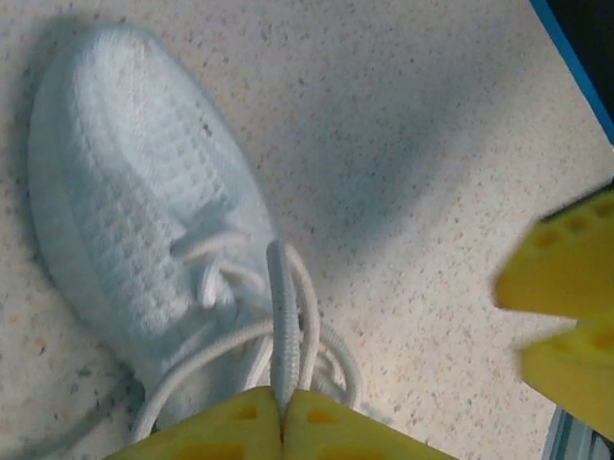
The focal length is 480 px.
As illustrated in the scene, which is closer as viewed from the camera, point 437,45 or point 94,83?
point 94,83

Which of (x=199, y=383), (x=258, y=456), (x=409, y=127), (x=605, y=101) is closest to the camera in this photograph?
(x=258, y=456)

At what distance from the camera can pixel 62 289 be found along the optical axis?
162 millimetres

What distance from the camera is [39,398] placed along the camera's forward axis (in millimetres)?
152

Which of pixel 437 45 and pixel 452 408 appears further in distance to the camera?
pixel 437 45

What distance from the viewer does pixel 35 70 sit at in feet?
0.594

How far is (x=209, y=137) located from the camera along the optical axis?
0.640 ft

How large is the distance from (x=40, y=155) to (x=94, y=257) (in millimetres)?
40

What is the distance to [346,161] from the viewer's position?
28.1cm

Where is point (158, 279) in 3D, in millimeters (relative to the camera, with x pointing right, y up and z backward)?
(-45, -15, -143)

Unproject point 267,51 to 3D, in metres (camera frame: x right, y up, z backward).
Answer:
(-0.022, 0.097, -0.265)

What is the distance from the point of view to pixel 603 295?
0.197 meters

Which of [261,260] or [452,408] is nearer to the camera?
[261,260]

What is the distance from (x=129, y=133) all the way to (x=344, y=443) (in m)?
0.138

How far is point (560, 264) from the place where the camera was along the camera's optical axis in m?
0.193

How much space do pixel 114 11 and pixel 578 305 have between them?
0.233 metres

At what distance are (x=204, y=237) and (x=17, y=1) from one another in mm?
123

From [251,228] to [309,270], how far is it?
0.193 ft

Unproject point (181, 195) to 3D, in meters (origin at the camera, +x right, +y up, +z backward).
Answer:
(-0.045, 0.012, -0.172)

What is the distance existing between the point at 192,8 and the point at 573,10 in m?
0.537

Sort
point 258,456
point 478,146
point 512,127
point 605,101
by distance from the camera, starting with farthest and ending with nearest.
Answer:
point 605,101 → point 512,127 → point 478,146 → point 258,456

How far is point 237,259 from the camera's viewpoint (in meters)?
0.172

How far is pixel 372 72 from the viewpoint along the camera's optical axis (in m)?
0.322
